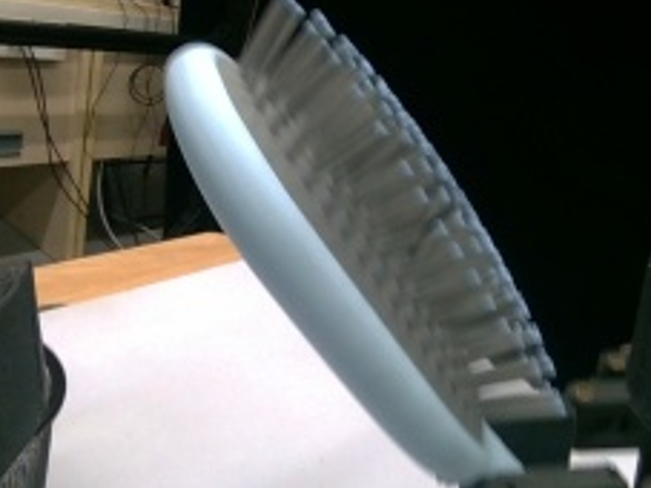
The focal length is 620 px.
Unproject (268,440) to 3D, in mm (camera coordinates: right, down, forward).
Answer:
(-35, 119, 374)

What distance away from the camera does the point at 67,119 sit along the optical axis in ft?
4.937

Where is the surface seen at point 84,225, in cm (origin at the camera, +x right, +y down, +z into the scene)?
(-67.1, -5.2, 167.1)

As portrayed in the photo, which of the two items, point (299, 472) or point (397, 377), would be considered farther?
point (299, 472)

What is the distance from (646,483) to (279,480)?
22.5cm

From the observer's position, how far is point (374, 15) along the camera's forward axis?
4.540 ft

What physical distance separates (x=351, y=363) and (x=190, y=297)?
413 mm

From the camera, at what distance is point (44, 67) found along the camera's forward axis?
1.398m

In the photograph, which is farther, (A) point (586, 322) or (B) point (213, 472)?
(A) point (586, 322)

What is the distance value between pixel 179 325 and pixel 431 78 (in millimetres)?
1010

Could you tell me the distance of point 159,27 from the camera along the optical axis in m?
1.581

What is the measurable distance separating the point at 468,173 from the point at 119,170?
986 millimetres

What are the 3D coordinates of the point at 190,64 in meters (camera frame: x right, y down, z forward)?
(-0.025, -0.034, 0.115)

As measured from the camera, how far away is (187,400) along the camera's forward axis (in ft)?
1.273

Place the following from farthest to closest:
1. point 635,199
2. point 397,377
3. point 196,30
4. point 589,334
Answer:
point 196,30 → point 589,334 → point 635,199 → point 397,377

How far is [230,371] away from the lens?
0.430m

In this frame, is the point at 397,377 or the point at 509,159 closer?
the point at 397,377

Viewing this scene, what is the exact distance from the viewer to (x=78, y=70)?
1469 mm

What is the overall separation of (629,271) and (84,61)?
127.3cm

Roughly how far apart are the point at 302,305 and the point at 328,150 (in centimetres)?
3.5

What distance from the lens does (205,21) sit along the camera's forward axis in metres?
1.382

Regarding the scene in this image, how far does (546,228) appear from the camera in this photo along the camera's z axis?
1.227m

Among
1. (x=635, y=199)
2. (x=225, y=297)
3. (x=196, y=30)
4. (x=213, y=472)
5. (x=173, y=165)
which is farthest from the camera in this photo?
(x=173, y=165)
